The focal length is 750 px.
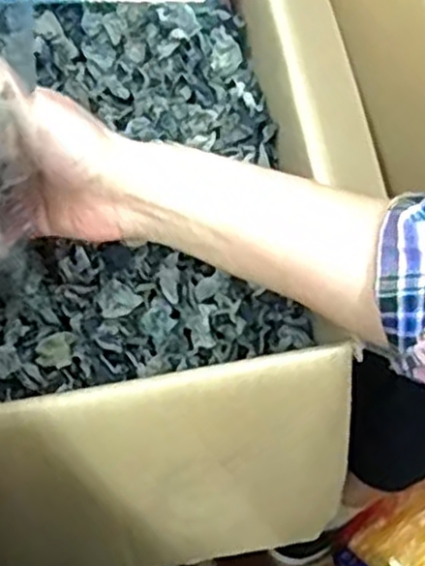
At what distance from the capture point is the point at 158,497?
40.7 centimetres

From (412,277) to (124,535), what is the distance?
0.23 m

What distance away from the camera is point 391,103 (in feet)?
2.05

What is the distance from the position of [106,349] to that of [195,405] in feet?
0.26

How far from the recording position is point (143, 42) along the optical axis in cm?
48.1

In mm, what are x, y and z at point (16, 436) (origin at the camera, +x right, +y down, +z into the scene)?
(-94, 74, 351)

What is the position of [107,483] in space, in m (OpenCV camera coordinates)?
(-0.055, 0.105, 0.389)

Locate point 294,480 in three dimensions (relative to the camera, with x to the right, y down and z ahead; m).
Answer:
(0.043, 0.107, 0.416)

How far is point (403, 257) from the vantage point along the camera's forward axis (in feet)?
1.04

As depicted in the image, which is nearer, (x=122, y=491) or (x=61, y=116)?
(x=61, y=116)

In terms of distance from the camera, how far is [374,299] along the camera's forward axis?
0.33 meters

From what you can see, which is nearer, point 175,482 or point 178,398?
point 178,398

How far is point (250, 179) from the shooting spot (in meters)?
0.35

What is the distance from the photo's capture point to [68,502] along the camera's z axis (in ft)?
1.29

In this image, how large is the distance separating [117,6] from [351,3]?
21.4cm

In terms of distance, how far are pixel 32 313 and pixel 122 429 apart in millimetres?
106

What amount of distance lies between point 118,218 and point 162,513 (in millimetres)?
171

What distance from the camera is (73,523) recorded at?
408 millimetres

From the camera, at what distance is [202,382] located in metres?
0.36

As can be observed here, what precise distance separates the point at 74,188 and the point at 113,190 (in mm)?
21
